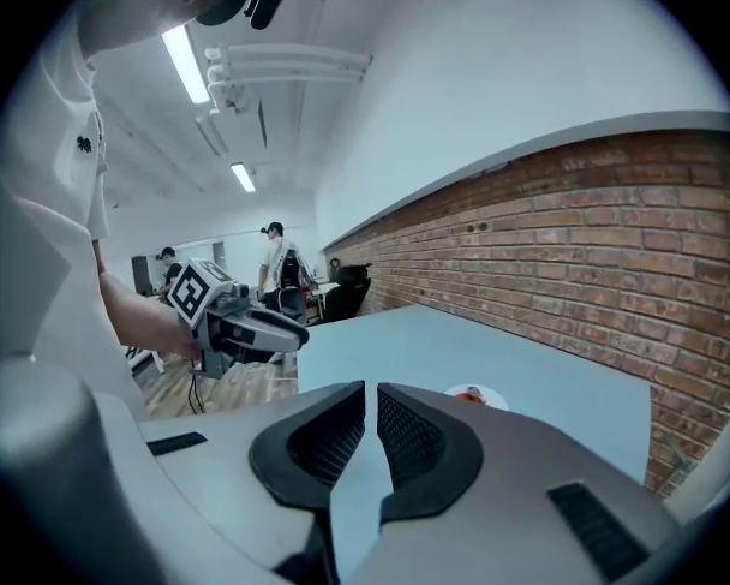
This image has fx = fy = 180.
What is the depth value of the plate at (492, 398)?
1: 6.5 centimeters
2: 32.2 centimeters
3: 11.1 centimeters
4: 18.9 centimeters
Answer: 2
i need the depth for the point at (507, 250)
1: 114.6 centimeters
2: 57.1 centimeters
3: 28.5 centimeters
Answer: 2
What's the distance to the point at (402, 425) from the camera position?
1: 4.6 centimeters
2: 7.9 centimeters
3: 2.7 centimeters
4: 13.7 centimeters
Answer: 2
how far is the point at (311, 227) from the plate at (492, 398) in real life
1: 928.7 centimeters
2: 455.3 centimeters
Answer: 2
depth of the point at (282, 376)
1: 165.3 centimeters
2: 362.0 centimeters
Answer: 1
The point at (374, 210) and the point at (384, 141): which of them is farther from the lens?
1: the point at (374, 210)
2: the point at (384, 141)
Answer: 1
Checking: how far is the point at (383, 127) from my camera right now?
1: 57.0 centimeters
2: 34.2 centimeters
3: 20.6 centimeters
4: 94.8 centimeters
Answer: 4
